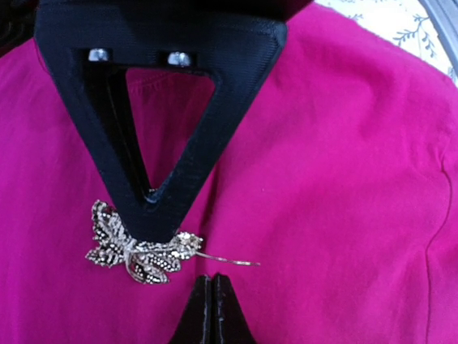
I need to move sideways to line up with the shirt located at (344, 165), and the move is 56 mm right.
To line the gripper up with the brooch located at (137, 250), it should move 30 mm left and 5 mm up.
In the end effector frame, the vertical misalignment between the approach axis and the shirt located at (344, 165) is 33 mm up.
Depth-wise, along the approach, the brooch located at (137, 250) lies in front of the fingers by 12 mm.
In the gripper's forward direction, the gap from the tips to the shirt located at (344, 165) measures 32 mm.
